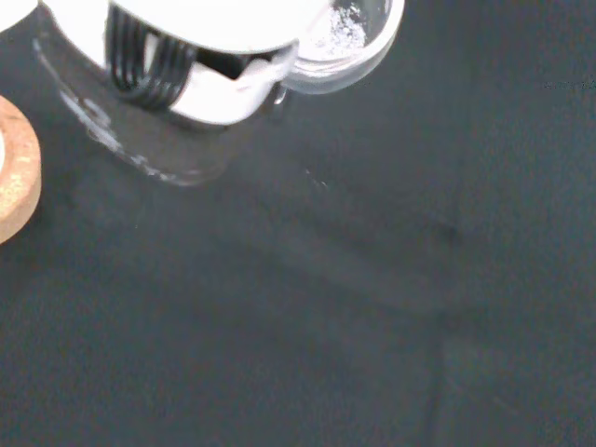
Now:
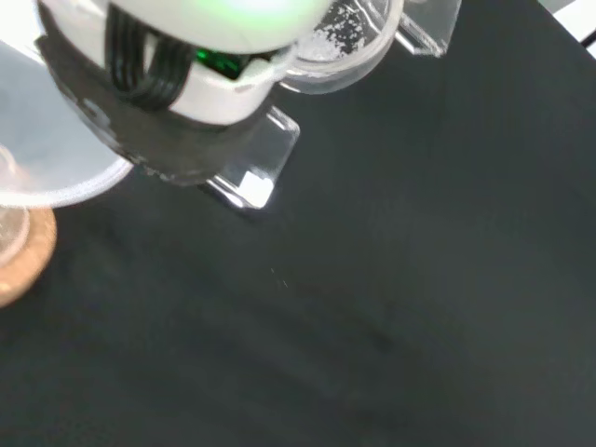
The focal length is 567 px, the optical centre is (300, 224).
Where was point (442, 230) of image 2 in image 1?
[507, 103]
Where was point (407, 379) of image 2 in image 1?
[485, 272]
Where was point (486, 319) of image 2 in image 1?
[574, 196]
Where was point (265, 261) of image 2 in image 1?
[297, 162]
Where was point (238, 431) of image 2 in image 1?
[291, 348]
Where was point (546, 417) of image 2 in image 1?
out of view
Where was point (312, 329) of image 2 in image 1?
[362, 230]
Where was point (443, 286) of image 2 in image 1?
[516, 165]
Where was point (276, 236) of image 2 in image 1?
[305, 133]
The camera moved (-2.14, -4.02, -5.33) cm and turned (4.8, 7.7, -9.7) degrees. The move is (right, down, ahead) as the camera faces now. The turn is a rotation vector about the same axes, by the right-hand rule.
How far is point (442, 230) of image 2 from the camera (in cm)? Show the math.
Same point in image 1: (507, 103)
Lens distortion: small
With the camera's turn undone = (507, 103) rotated by (-4.8, -7.7, 9.7) degrees = (435, 184)
Parallax in y = 184 - 230 = -46 px
Pixels from centre = 184 - 224 = -40 px
Depth = (focal length * move down - pixels from centre * move ahead) / parallax = (567 * (-4.02) - (-40) * (-5.33)) / (-46) = (-2279.34 - 213.2) / (-46) = -2492.54 / (-46) = 54.2 cm
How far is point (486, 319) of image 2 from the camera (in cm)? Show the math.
Same point in image 1: (574, 196)
Lens distortion: small
With the camera's turn undone = (574, 196) rotated by (-4.8, -7.7, 9.7) degrees = (483, 282)
Parallax in y = 282 - 319 = -37 px
Pixels from centre = 282 - 224 = 58 px
Depth = (focal length * move down - pixels from centre * move ahead) / parallax = (567 * (-4.02) - 58 * (-5.33)) / (-37) = (-2279.34 - (-309.14)) / (-37) = -1970.2 / (-37) = 53.2 cm
